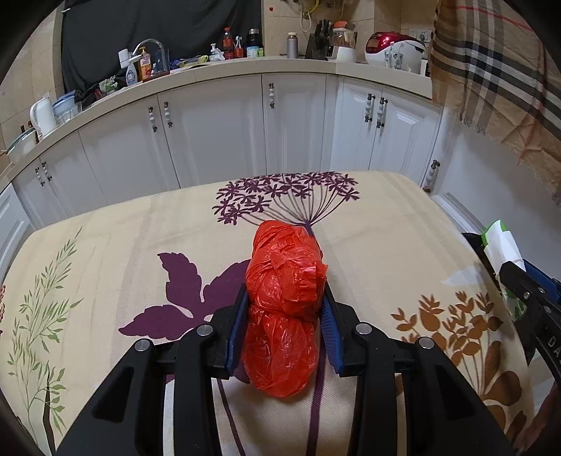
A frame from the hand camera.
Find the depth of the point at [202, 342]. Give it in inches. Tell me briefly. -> About 2.7 in from the camera.
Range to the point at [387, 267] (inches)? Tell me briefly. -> Depth: 6.4 in.
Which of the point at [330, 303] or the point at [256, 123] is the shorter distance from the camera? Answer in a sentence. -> That would be the point at [330, 303].
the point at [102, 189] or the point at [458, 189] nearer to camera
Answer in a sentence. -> The point at [458, 189] is closer.
